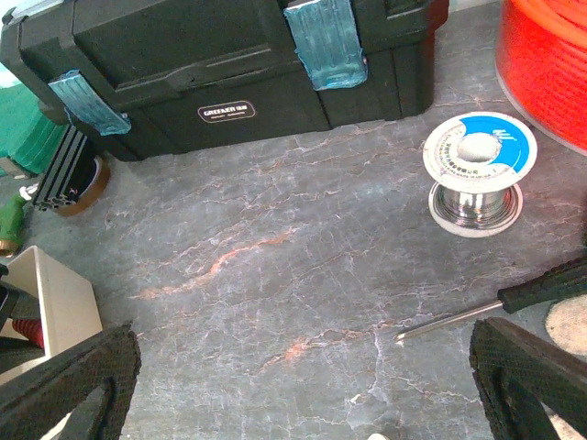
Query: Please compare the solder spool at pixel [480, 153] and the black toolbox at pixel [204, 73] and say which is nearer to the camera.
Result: Looks like the solder spool.
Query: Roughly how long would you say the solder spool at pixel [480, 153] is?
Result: It comes to about 0.087 m.
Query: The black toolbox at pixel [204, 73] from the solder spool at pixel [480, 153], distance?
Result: That's roughly 0.223 m.
